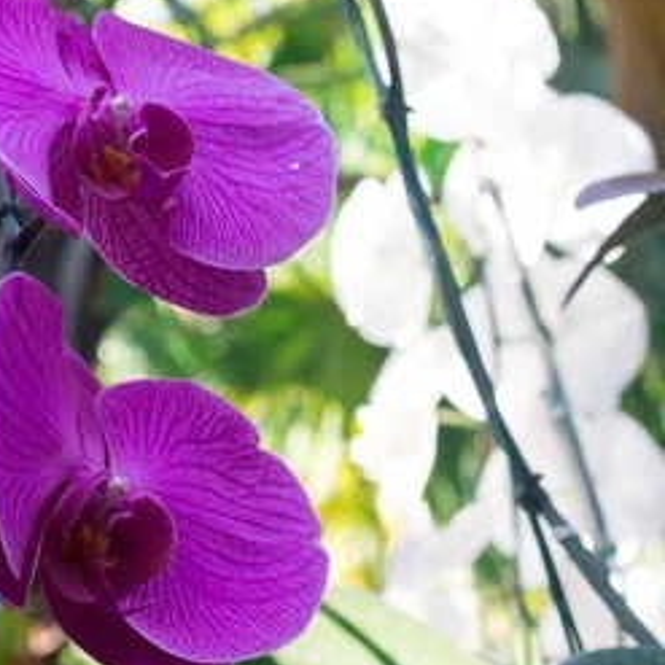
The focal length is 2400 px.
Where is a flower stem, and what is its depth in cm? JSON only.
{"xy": [558, 389], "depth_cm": 71.1}
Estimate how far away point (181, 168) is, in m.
0.499
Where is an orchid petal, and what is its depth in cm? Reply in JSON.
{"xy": [30, 418], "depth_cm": 48.2}
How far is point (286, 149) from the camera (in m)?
0.503
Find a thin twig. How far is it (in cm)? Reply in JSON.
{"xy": [418, 195], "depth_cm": 57.9}
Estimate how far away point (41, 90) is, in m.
0.503
